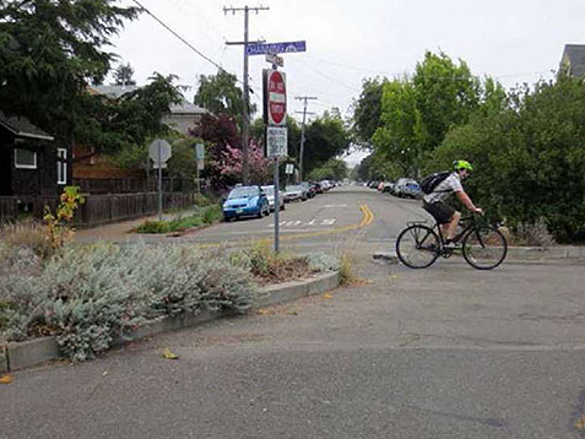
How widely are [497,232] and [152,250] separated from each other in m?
6.44

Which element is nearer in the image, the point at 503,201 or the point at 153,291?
the point at 153,291

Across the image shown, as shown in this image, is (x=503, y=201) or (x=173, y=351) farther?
(x=503, y=201)

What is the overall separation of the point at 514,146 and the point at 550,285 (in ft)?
15.7

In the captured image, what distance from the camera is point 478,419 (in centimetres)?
414

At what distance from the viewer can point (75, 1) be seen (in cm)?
2021

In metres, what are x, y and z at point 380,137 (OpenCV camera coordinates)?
(7.64, -7.04, 55.53)

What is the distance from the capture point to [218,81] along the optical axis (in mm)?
75628

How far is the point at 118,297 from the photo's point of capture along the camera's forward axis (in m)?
5.98

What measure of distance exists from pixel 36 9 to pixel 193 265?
599 inches

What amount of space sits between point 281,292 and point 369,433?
170 inches

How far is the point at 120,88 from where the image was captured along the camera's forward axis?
180 feet

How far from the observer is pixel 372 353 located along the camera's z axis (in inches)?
224

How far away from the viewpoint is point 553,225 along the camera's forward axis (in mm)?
13602

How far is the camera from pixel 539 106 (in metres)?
14.1

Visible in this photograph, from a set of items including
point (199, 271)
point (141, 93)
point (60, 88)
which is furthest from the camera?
point (141, 93)

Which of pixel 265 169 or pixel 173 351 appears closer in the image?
pixel 173 351

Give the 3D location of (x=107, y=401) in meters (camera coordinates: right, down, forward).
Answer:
(-1.30, 1.28, 4.52)

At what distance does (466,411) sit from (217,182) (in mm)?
45096

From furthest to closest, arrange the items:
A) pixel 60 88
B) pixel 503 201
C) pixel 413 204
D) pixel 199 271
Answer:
pixel 413 204
pixel 60 88
pixel 503 201
pixel 199 271

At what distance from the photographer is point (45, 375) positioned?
515 cm

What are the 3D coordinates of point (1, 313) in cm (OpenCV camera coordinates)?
(-256, 83, 575)

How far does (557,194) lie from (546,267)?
102 inches
